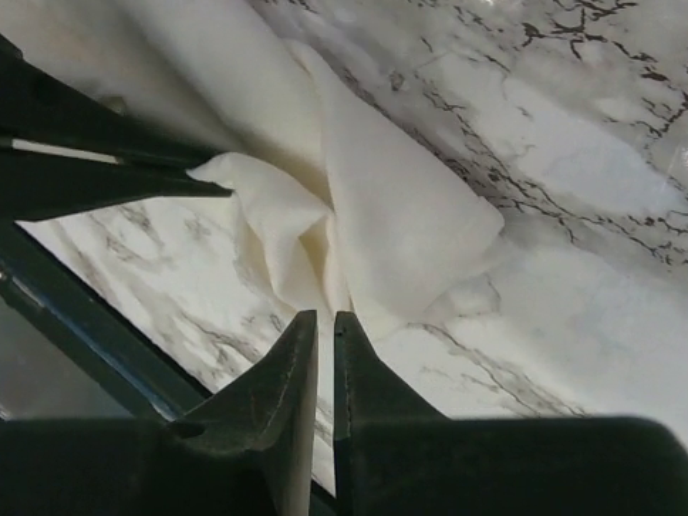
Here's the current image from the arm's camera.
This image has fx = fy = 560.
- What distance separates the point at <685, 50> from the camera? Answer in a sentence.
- The range from the camera to the point at <685, 50> is 0.125 meters.
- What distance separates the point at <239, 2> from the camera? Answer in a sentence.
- The range from the camera to the point at <239, 2> is 0.175 meters.
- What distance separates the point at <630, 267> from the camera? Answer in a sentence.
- The range from the camera to the point at <630, 267> is 0.163 meters.
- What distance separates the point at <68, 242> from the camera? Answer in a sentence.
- The range from the camera to the point at <68, 242> is 0.361 meters.
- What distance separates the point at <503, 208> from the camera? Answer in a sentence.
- The range from the camera to the point at <503, 208> is 0.174 meters.
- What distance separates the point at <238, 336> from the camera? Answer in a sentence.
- The range from the camera to the point at <238, 336> is 0.312 meters.
